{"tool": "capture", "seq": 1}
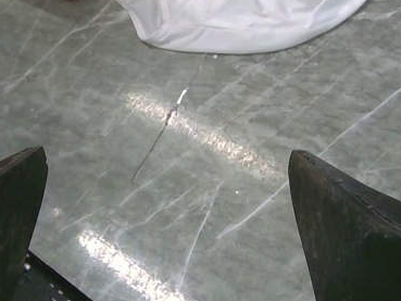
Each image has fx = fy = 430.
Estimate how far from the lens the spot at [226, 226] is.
37.7 centimeters.
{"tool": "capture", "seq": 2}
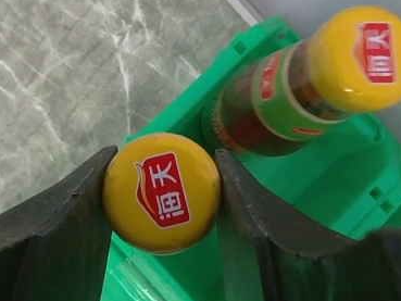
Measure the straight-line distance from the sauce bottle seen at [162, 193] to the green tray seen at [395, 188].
17.7 centimeters.
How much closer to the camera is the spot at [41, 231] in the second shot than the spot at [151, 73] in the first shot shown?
35.6 centimeters.
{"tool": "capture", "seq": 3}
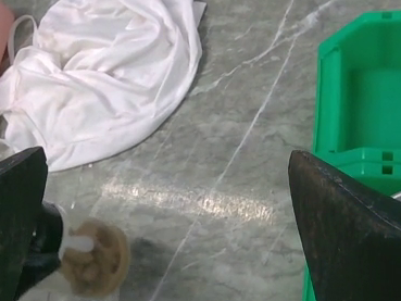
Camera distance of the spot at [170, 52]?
46.1 centimeters.
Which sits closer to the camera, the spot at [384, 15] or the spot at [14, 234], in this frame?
The spot at [14, 234].
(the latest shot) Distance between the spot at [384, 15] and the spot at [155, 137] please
24.6 centimeters.
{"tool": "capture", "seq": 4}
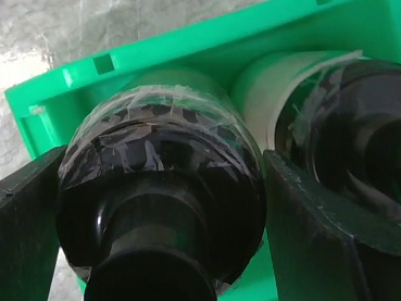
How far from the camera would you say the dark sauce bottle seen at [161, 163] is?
11.0 centimeters.
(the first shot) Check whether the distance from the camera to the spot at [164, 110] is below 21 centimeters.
Nope.
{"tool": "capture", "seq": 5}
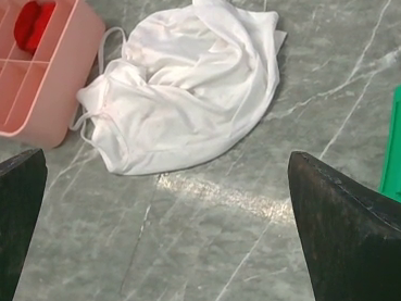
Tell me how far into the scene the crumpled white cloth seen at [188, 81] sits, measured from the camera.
52.8 centimeters.
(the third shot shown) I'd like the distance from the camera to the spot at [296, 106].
41.2 centimeters.
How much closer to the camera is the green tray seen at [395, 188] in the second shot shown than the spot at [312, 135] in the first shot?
13.0 centimeters.
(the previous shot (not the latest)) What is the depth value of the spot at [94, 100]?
23.5 centimeters.
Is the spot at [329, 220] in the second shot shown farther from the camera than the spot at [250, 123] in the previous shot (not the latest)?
Yep.
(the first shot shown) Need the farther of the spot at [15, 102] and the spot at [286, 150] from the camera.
The spot at [15, 102].
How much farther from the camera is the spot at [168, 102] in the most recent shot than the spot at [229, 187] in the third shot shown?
11.7 centimeters.
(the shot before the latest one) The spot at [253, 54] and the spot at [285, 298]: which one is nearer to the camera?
The spot at [285, 298].
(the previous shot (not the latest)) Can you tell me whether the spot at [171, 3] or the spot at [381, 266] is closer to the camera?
The spot at [381, 266].
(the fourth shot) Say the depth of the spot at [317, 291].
8.6 centimeters.
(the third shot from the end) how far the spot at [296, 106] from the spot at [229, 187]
10.1 centimeters.
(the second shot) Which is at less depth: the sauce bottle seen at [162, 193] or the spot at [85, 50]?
The sauce bottle seen at [162, 193].
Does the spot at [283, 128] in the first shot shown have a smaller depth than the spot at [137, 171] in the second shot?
Nope.
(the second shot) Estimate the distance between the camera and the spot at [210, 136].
26.9 centimeters.
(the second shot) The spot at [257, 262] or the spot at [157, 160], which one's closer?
The spot at [257, 262].
